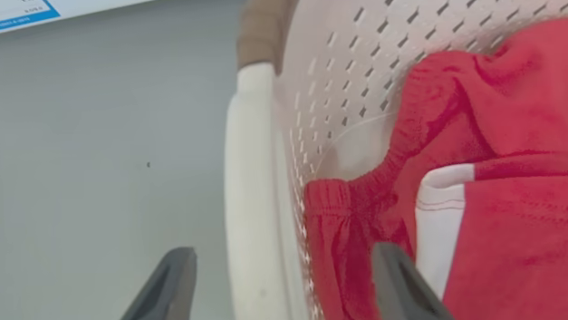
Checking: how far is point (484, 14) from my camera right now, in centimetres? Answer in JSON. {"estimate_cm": 18.1}
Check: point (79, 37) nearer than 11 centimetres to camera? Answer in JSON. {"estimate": false}
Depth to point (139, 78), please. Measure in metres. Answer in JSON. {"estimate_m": 0.257}
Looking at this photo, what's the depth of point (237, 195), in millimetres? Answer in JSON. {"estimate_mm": 90}
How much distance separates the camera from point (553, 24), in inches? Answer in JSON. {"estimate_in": 7.4}
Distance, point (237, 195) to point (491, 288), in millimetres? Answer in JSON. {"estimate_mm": 127}
